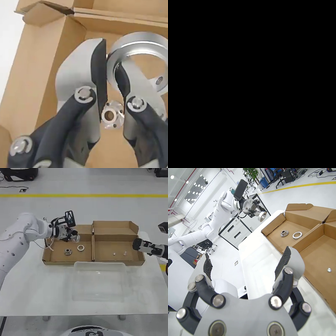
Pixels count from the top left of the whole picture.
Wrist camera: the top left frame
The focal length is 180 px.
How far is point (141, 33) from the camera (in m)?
0.112
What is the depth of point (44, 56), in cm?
36.2
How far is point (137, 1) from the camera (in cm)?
38.6
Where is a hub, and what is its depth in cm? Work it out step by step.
Location: (110, 117)
Edges: (112, 101), (112, 128)
Apparent size = 128 - 101 = 27 px
Physical size ≈ 5.2 cm
Distance = focal length · physical size / apparent size = 180 · 5.2 / 27 = 34.7 cm
